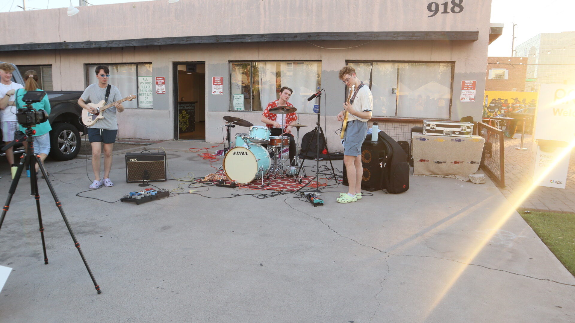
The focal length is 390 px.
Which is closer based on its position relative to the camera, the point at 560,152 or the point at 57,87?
the point at 560,152

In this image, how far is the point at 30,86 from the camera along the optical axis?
5.12 meters

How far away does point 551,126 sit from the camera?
678cm

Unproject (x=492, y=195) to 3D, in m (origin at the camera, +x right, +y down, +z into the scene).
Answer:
(3.33, 0.56, 6.32)

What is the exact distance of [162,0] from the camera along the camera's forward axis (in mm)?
12164

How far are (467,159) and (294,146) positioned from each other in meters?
3.38

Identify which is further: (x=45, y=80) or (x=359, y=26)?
(x=45, y=80)

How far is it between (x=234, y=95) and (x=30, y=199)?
7.08 meters

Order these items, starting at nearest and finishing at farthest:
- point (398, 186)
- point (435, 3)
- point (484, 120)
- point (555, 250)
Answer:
1. point (555, 250)
2. point (398, 186)
3. point (435, 3)
4. point (484, 120)

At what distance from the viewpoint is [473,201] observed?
5.96m

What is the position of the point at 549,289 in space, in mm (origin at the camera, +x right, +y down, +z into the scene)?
(2146, 1052, 3197)

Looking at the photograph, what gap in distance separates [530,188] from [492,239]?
129 inches

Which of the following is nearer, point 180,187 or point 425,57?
point 180,187

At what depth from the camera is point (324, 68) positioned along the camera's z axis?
10.9 m

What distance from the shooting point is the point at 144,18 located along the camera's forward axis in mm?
12391

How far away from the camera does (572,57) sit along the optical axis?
58.3m

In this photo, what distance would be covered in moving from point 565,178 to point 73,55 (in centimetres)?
1417

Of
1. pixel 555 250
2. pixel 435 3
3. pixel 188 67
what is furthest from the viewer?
pixel 188 67

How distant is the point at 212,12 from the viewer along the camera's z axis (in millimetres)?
11711

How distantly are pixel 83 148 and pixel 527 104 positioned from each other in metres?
34.5

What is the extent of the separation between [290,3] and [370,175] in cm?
662

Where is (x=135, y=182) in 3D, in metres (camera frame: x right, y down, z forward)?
(-2.62, 0.36, 6.73)

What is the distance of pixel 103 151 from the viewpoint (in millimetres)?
10180
